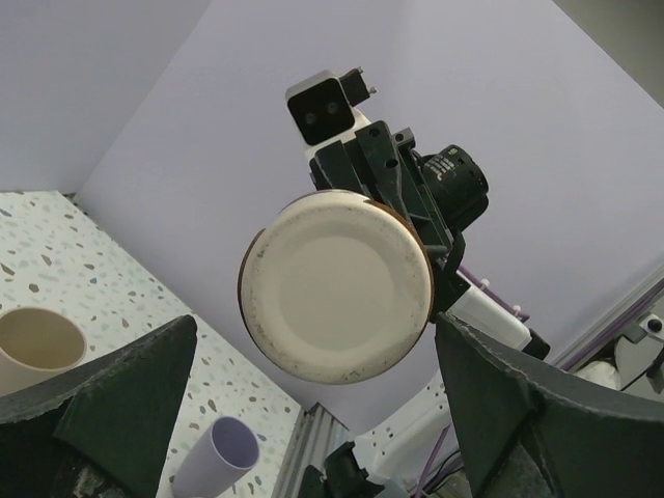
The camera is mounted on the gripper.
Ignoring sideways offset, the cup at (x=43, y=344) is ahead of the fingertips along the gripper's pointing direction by 0.14 m.
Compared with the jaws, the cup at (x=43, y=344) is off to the left.
